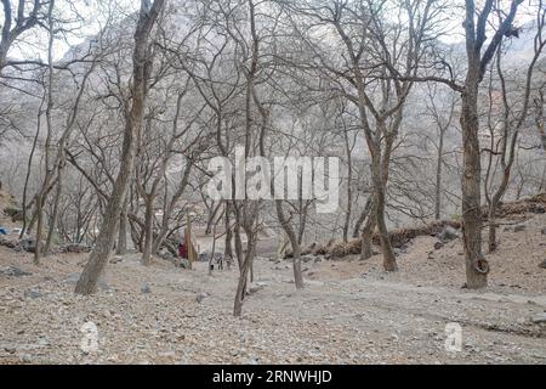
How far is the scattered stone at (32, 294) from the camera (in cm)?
651.6
